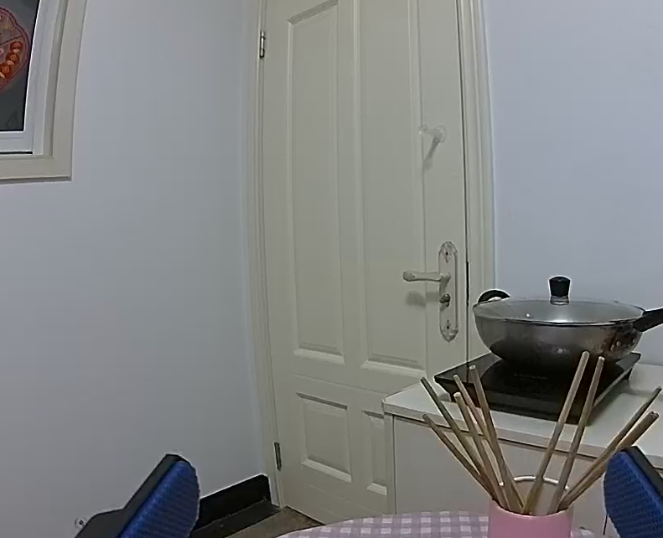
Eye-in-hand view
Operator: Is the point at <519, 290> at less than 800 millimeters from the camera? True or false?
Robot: false
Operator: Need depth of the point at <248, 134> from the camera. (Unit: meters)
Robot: approx. 1.87 meters
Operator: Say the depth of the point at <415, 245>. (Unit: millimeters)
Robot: approx. 1388 millimeters
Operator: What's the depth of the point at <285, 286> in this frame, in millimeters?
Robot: approx. 1783 millimeters
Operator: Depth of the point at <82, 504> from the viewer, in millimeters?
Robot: approx. 1446 millimeters
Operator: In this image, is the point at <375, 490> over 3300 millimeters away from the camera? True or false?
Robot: false
